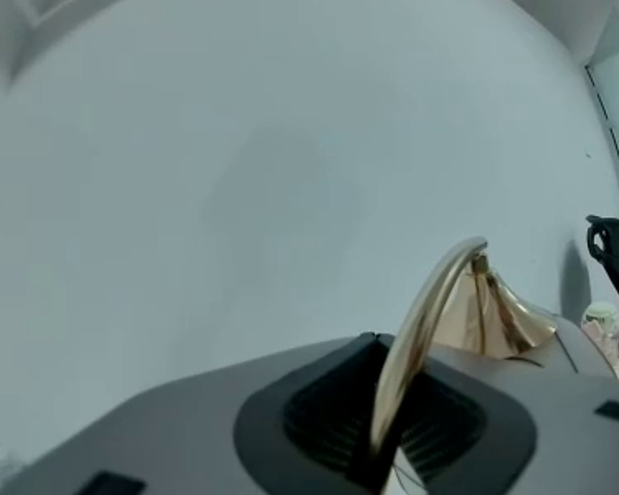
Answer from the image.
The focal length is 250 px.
[request] Along the camera's optical axis, how much farther is pixel 439,210 than pixel 185,53? No need to be exact.
[reply] 114 mm
[request] Tell me the distance from the camera to pixel 304,216. No need to be exact.
[reply] 428 mm
[request] Please tell me the depth of pixel 177,160 as seen from the camera. No need to be exact.
[reply] 384 mm
[request] the depth at pixel 299,103? No need to be exact.
[reply] 428 mm
[request] What is the Euclidean distance between pixel 390,264 and pixel 439,210? No need to be exact.
[reply] 179 mm
[request] If I'm looking through this camera, how far away is pixel 390,264? No need to be exact.
[reply] 462 mm
[request] How far is pixel 286,99 from where the picture was taken? No need to be exact.
[reply] 423 mm
